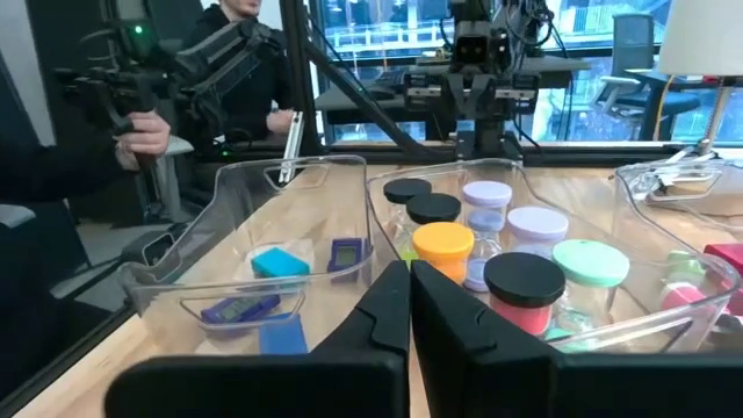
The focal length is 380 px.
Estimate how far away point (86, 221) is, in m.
2.697
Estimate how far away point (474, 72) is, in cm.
48.8
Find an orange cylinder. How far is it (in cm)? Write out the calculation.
Pixel: (442, 238)
Endpoints: (420, 227), (467, 258)
Span in the image = sqrt((467 - 420)**2 + (258 - 227)**2) = 56 px
True span ~ 4.1 cm
Depth = focal length * true span / span in the image = 380 * 4.1 / 56 = 27.8 cm
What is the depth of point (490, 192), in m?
0.339
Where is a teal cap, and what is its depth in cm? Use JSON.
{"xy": [594, 265], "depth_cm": 23.0}
